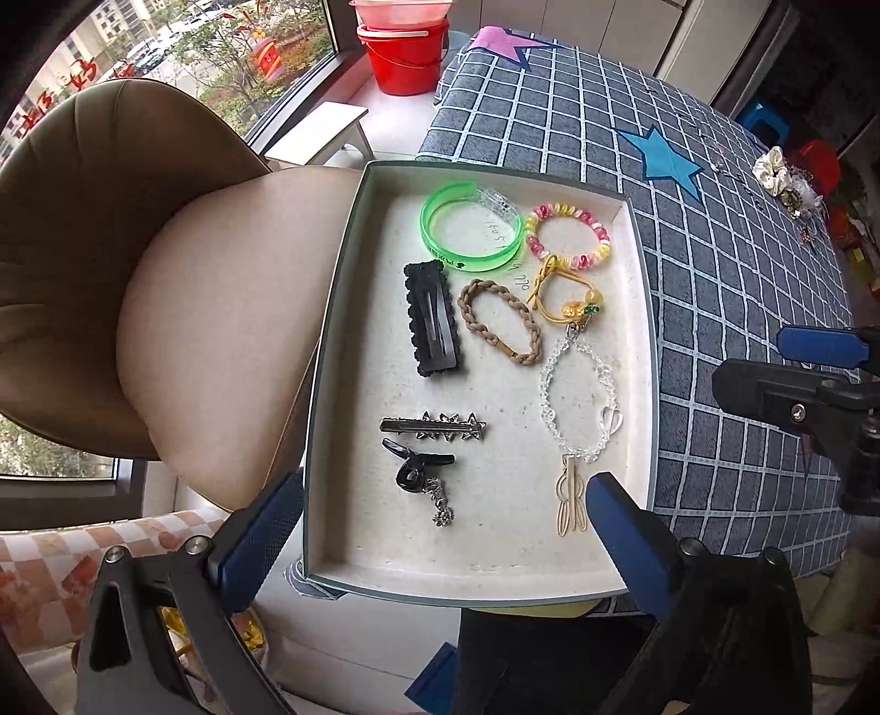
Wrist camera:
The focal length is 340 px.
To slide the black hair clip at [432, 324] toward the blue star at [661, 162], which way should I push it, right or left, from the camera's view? Right
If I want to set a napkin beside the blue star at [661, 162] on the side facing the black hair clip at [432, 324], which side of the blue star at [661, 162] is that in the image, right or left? Left
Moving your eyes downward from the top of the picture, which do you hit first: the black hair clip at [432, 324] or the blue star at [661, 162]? The blue star
